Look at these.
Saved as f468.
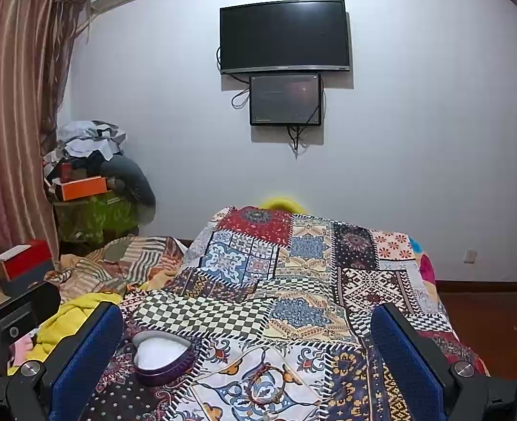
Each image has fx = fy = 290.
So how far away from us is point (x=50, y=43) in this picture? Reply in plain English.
I'd say 5.1 ft.
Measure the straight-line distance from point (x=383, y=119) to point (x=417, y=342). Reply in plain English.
5.3 ft
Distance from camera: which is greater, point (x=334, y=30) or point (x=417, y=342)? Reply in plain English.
The farther one is point (x=334, y=30).
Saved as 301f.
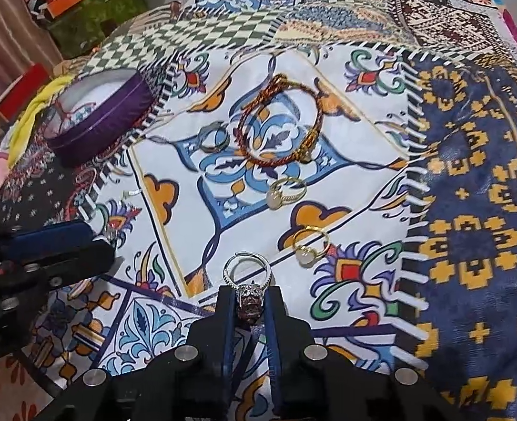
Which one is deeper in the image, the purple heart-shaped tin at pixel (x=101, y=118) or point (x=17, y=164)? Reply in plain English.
The farther one is point (x=17, y=164).
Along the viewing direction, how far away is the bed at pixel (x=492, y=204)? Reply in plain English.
The depth is 0.3 ft.
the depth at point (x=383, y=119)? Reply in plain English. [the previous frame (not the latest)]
Roughly 4.8 ft from the viewpoint.
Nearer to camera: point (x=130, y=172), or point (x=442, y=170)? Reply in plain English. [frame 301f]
That would be point (x=442, y=170).
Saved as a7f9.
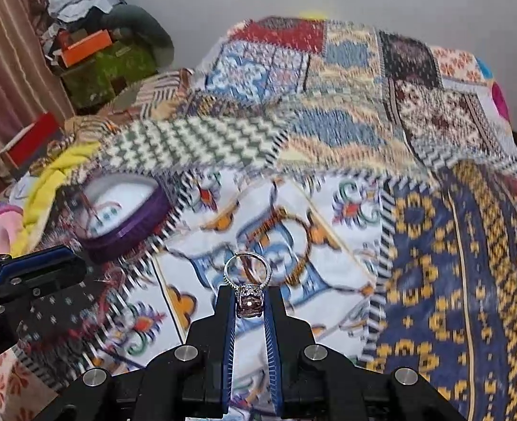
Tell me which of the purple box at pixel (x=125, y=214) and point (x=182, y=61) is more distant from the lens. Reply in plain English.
Point (x=182, y=61) is farther.
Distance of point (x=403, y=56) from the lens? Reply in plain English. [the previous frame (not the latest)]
Maybe 0.6 ft.
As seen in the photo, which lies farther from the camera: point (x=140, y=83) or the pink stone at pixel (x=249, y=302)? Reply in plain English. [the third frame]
Point (x=140, y=83) is deeper.
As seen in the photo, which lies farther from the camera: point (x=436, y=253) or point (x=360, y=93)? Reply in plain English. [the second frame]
Probably point (x=360, y=93).
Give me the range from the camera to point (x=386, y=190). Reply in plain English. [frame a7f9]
It's 0.8 ft away.
